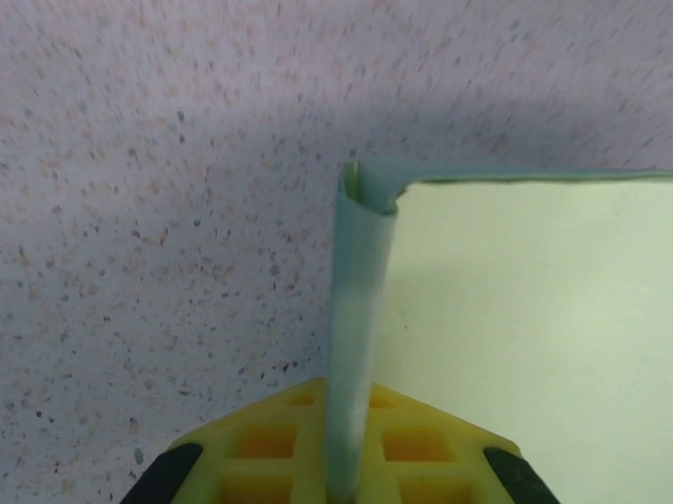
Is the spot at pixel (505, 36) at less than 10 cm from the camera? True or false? False
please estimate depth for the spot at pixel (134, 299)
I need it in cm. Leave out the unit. 16.4
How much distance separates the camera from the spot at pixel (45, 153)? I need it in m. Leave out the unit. 0.178
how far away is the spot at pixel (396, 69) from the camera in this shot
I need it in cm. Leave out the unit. 19.6
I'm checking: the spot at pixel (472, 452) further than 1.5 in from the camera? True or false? True
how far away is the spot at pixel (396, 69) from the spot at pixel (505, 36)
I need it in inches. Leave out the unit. 2.3
